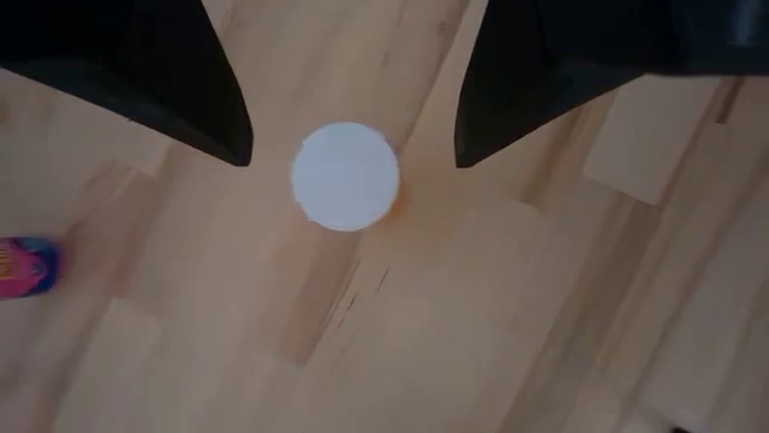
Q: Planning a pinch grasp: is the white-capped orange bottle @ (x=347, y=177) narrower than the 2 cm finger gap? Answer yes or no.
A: no
